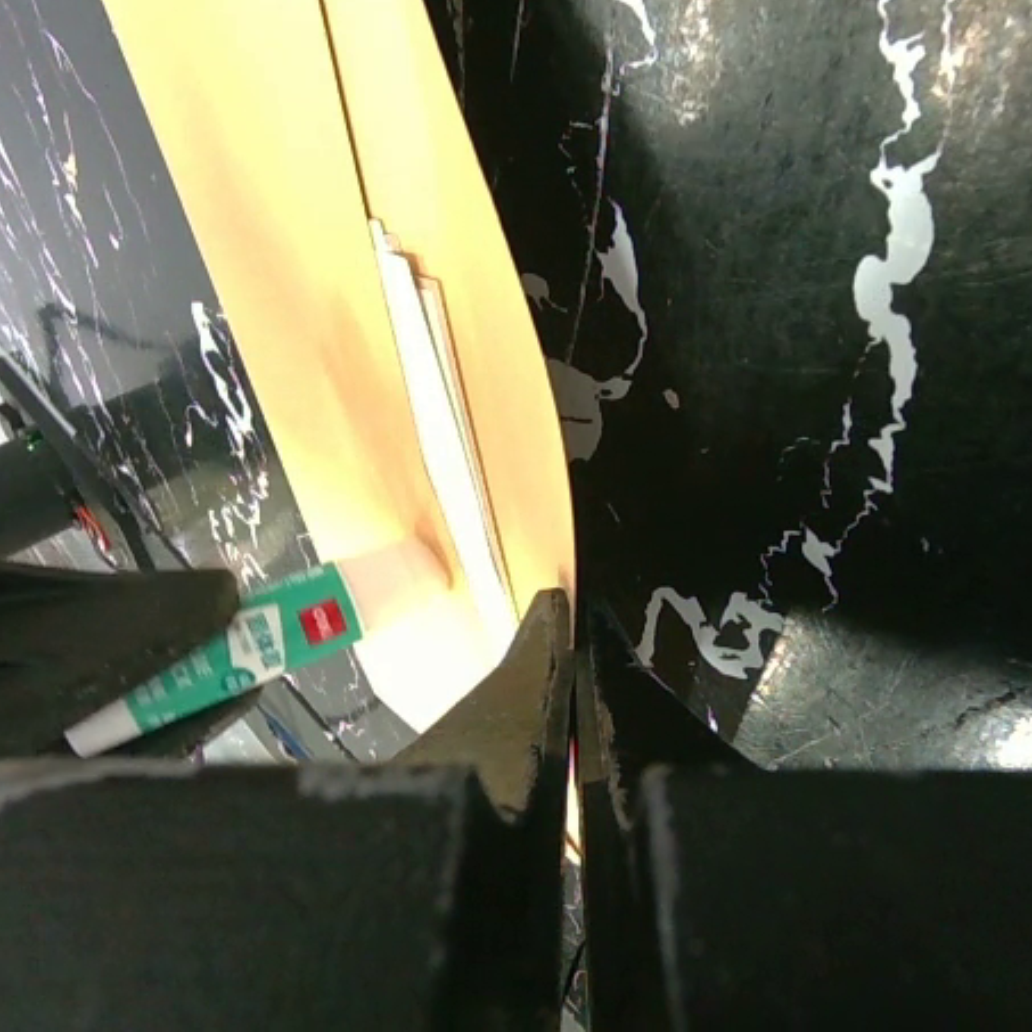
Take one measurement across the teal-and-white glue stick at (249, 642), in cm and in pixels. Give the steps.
Real size ≈ 1.5 cm
Edges: (236, 615), (267, 679)
Size in the image = √((267 − 236)² + (679 − 615)²) = 71 px
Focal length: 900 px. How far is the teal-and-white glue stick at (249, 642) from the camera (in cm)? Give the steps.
Depth = focal length × real size ÷ size in the image = 900 × 1.5 ÷ 71 = 19.0 cm
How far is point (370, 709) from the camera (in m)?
0.32
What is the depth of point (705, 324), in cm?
11.1
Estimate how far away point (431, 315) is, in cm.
15.2
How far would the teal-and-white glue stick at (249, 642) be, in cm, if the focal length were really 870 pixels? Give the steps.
Depth = focal length × real size ÷ size in the image = 870 × 1.5 ÷ 71 = 18.4 cm
